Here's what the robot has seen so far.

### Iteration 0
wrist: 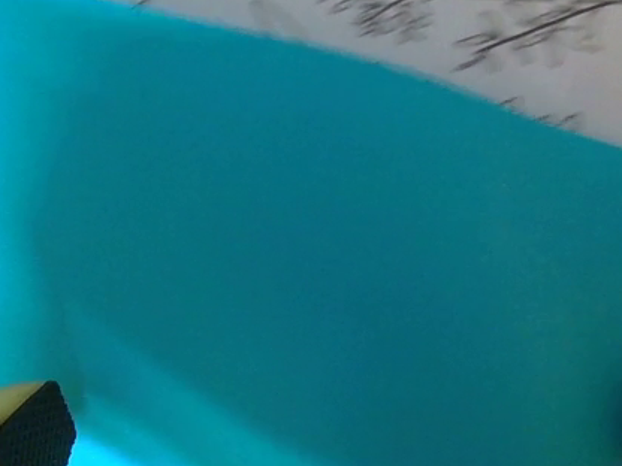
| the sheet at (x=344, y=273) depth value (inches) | 4 |

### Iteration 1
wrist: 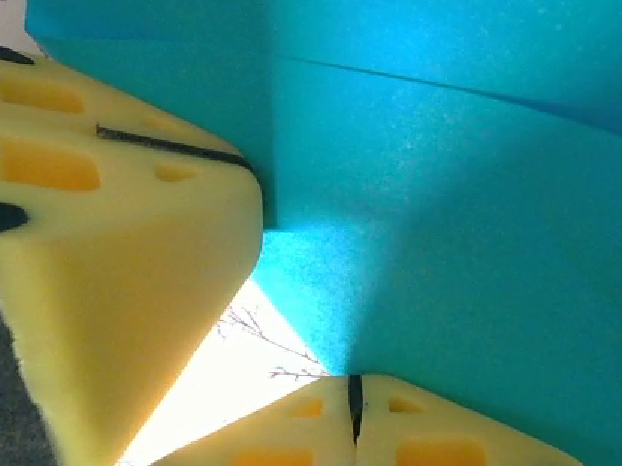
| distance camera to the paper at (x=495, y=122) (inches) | 2 |
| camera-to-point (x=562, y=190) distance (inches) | 2 |
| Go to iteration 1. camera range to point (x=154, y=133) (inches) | 3 |

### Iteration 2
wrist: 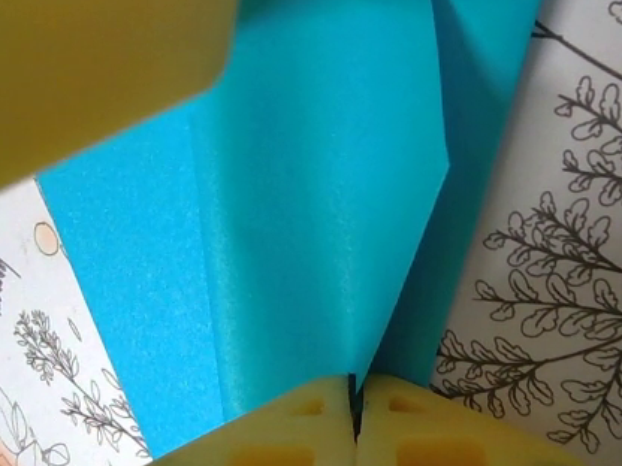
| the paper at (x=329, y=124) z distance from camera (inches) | 3 |
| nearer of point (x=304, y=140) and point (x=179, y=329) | point (x=304, y=140) |
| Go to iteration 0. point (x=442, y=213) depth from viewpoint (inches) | 4 |
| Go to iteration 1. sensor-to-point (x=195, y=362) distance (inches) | 5 |

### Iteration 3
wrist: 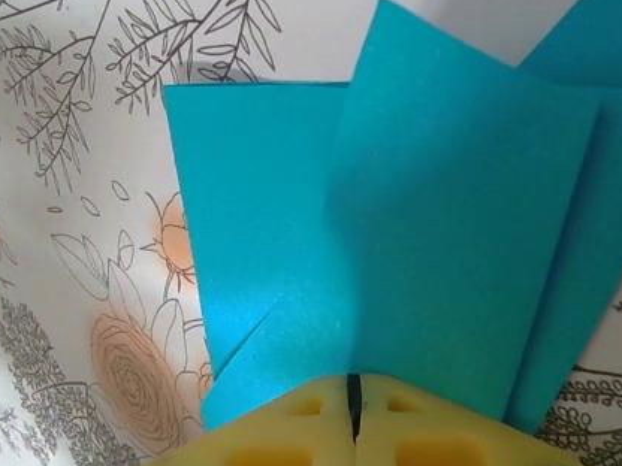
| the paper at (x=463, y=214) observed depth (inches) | 3 |
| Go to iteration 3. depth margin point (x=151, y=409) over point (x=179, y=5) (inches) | 2 |
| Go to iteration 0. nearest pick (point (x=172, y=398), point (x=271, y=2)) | point (x=271, y=2) |
